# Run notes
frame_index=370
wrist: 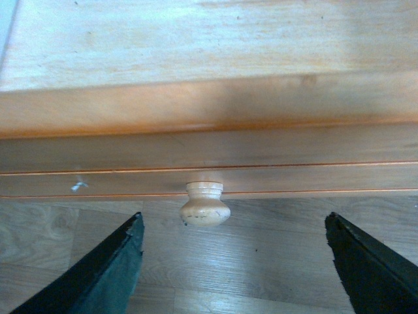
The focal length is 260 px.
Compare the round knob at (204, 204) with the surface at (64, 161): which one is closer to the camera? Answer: the surface at (64, 161)
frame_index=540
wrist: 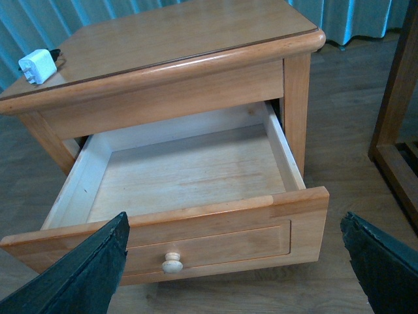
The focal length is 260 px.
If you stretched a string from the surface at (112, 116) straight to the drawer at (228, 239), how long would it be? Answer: ~26.6cm
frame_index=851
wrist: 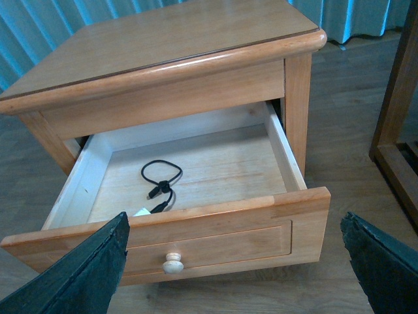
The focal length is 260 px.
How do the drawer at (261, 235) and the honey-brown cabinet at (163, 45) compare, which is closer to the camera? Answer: the drawer
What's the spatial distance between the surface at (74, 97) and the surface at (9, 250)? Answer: ~21.4cm
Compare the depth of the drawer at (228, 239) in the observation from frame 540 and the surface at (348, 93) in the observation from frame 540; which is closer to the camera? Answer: the drawer at (228, 239) in the observation from frame 540
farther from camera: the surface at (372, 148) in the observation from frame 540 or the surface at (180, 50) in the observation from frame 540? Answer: the surface at (372, 148) in the observation from frame 540
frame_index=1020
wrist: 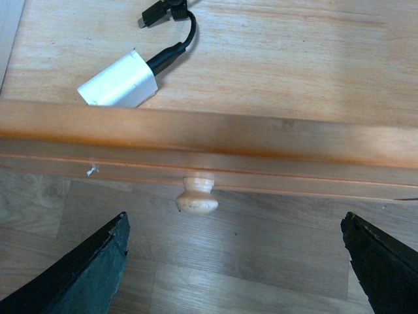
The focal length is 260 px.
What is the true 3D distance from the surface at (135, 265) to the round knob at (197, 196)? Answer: ~38.3cm
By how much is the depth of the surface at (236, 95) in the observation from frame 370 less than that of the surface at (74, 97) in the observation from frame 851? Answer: 31.1cm
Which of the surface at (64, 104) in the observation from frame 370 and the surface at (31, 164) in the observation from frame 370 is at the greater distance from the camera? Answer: the surface at (31, 164) in the observation from frame 370
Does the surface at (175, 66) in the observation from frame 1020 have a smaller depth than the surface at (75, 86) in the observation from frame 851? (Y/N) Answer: Y
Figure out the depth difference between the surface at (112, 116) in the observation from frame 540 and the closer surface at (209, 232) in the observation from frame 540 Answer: ~12.3cm
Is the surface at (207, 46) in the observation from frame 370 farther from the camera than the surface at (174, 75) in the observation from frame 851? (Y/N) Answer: N
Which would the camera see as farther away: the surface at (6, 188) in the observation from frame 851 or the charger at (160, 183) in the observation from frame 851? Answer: the surface at (6, 188) in the observation from frame 851
